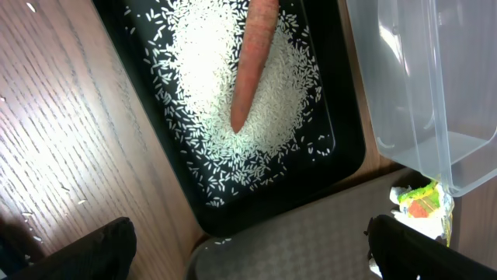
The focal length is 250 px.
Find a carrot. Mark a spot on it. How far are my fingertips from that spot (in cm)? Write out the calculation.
Where the fingertips would meet: pixel (248, 230), depth ≈ 9.5 cm
Carrot: pixel (261, 22), depth ≈ 21.5 cm
Forward = object depth − fingertip depth = 21.5 − 9.5 = 12.0 cm
Right of the fingertips ≈ 1.0 cm
Down from the fingertips ≈ -13.4 cm
Straight-line distance = √(forward² + right² + down²) = √(12.0² + 1.0² + (-13.4)²) = 18.0 cm
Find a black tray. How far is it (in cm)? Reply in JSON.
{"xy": [304, 186], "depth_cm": 28.8}
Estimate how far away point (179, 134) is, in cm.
24.5
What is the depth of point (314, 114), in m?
0.284
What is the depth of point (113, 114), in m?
0.226
